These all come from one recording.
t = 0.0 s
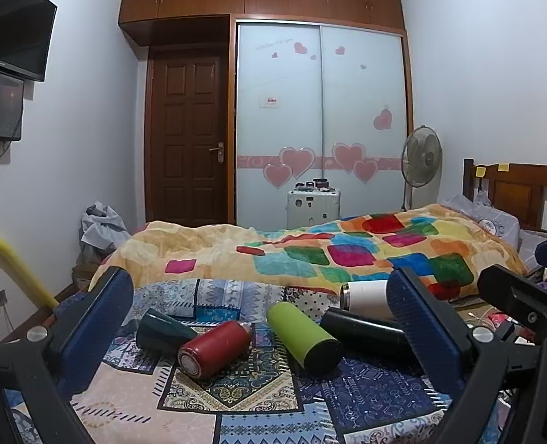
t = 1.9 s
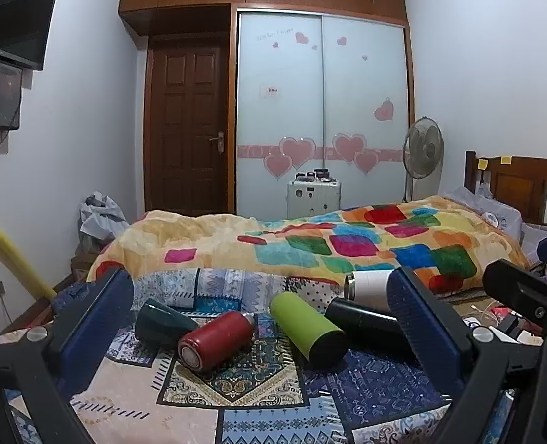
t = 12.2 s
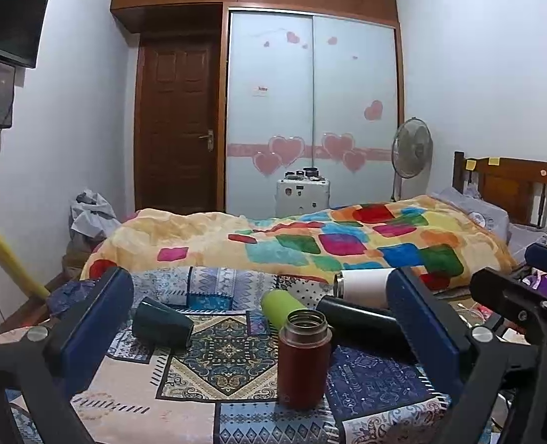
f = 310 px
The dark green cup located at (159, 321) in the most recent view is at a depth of 17.1 inches.
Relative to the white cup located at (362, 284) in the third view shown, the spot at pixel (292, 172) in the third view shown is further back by 66.5 inches.
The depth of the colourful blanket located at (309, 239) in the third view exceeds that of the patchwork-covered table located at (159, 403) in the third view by 29.4 inches.
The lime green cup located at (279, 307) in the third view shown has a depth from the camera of 19.9 inches.
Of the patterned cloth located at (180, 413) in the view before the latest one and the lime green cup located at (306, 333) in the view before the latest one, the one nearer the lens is the patterned cloth.
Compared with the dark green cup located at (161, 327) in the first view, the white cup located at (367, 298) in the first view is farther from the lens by 3.9 inches.
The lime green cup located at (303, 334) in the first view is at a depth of 17.3 inches.
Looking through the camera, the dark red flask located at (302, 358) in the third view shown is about 12.1 inches away.
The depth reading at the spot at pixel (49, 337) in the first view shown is 2.8 inches.
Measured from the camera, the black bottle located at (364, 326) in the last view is 17.9 inches away.
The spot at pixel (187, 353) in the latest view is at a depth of 17.4 inches.
